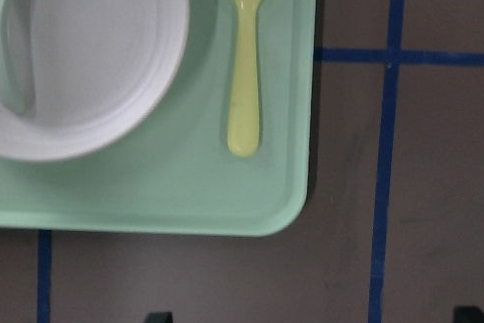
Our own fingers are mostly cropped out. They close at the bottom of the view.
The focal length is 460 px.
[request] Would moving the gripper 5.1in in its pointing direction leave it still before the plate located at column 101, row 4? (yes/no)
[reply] Yes
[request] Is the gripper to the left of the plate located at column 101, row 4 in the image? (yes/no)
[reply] No
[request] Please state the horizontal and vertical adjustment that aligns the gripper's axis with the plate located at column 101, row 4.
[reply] Left by 5.3in; up by 5.7in
